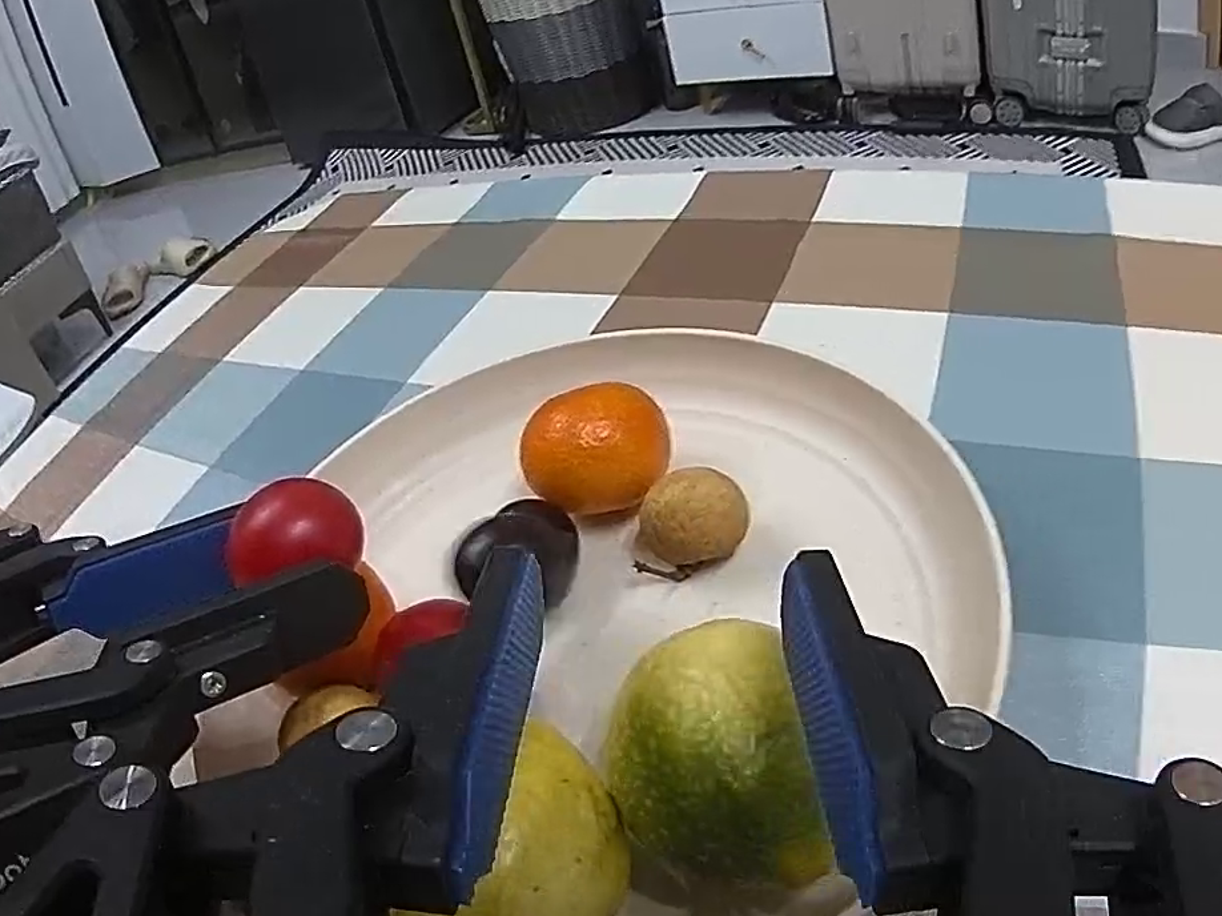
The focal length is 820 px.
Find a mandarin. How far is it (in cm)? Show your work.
Pixel: (597, 452)
Edges: (518, 452), (671, 452)
Span in the image = 671 - 518 = 153 px
Actual span ≈ 4.6 cm
Depth = focal length * actual span / span in the image = 820 * 4.6 / 153 = 24.7 cm
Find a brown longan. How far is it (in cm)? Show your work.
Pixel: (694, 514)
Edges: (639, 517), (750, 517)
Span in the image = 750 - 639 = 111 px
Actual span ≈ 3.0 cm
Depth = focal length * actual span / span in the image = 820 * 3.0 / 111 = 22.2 cm
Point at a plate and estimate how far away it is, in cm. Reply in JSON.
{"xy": [863, 494], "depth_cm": 23.0}
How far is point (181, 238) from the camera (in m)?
2.29
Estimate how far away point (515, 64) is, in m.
2.02
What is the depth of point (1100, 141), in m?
1.51
